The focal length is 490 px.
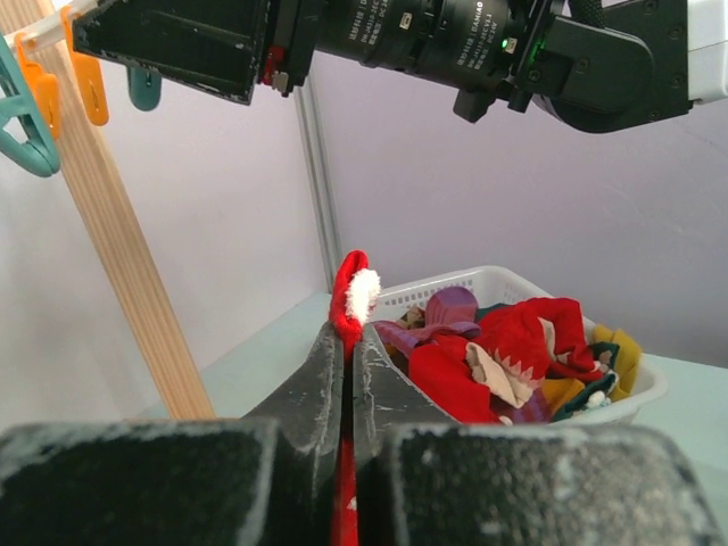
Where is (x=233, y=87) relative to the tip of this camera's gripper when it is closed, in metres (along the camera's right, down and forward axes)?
(-0.055, -0.102, 0.070)

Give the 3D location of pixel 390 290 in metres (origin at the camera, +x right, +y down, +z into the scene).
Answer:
(0.039, 0.026, 0.727)

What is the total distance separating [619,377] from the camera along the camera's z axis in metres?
0.503

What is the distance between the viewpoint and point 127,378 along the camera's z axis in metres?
0.677

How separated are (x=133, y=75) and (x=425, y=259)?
69.9 cm

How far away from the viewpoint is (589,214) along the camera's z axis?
0.712 meters

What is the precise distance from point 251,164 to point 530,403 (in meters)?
0.572

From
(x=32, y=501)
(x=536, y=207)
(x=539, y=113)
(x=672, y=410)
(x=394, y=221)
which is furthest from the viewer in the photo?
(x=394, y=221)

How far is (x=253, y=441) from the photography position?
3.4cm

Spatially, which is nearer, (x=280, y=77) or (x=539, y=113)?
(x=280, y=77)

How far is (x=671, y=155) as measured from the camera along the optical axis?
2.057 ft

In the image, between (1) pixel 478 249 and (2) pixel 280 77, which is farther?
(1) pixel 478 249

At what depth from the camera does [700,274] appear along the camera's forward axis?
664mm

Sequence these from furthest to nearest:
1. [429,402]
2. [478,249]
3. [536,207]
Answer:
[478,249] > [536,207] > [429,402]

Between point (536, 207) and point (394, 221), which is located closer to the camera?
point (536, 207)

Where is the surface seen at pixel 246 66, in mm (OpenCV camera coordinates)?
(-52, -92, 216)

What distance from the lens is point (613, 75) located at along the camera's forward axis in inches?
8.99

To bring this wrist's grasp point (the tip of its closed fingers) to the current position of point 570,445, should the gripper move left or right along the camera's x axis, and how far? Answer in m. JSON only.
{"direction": "right", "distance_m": 0.018}

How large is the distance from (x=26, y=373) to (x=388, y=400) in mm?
634

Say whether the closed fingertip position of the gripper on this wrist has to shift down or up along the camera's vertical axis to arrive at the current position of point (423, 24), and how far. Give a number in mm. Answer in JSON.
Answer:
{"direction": "up", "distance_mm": 137}

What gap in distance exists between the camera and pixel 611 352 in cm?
51.4

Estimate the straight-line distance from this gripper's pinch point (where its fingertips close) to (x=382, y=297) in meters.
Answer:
0.571

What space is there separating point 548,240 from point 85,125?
63.4cm

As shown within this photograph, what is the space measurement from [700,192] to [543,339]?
1.079ft

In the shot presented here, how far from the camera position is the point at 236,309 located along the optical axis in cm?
82.6

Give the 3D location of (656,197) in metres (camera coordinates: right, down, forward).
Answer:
(0.392, -0.101, 0.656)

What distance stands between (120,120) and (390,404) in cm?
65.8
